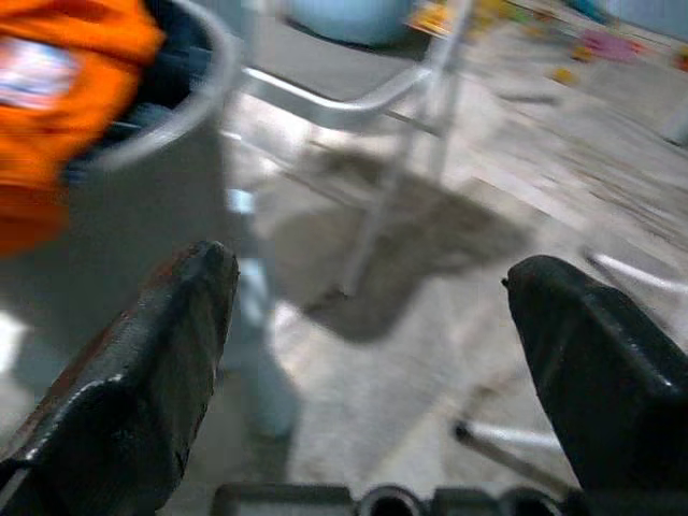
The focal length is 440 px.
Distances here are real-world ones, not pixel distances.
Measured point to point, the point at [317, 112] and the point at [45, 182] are 46.5 cm apart.
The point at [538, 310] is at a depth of 9.1 cm.
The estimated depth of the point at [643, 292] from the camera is 97.1 cm.
